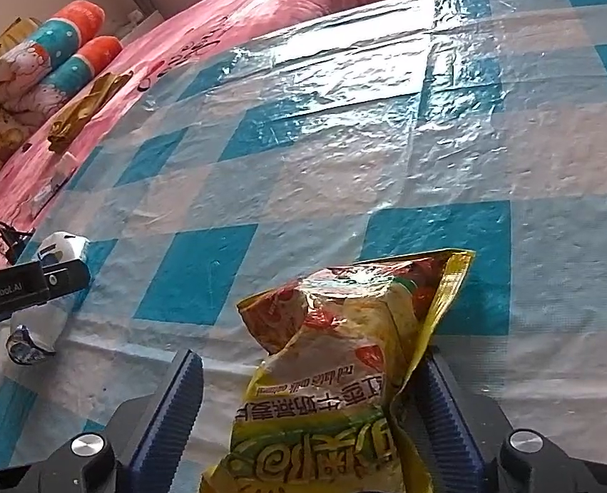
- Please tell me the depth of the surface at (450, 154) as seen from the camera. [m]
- Somewhere near 0.178 metres.
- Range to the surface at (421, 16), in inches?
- Around 11.1 inches.
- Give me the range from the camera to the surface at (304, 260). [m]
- The depth is 0.179 metres.
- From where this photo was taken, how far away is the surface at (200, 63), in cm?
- I'd say 43.0 centimetres.
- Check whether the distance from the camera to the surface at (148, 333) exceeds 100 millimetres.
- yes
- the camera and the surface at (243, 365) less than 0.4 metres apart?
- yes
